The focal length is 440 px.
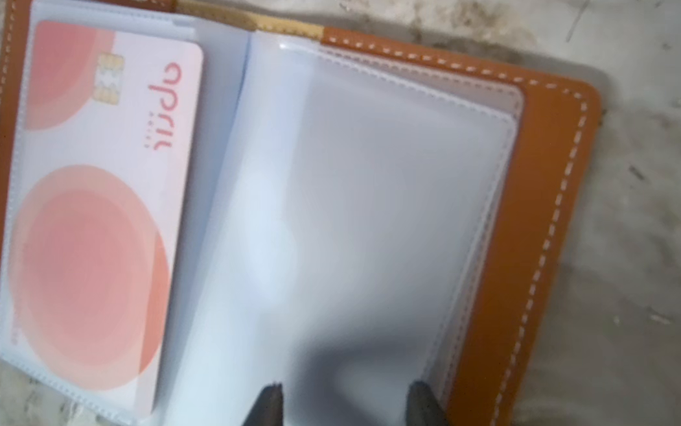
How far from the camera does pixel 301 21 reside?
10.2 cm

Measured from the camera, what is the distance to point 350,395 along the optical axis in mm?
102

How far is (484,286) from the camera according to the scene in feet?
0.302

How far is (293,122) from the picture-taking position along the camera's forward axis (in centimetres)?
9.8

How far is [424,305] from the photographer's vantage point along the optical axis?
95 mm

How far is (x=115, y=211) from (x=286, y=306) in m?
0.047

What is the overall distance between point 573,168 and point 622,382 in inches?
1.63

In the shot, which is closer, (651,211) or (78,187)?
(651,211)

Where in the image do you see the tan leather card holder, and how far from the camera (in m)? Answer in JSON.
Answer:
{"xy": [546, 214], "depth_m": 0.088}

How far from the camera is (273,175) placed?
100 mm

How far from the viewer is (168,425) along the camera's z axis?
11.5 centimetres

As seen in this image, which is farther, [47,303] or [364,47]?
[47,303]

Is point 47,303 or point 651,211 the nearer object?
point 651,211

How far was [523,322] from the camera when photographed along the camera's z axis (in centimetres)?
9.2

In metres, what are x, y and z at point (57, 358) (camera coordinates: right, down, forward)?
(-0.073, 0.035, 0.119)

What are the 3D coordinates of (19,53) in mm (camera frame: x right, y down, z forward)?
(-95, -45, 126)

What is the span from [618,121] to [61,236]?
133 millimetres

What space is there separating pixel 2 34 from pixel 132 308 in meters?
0.092
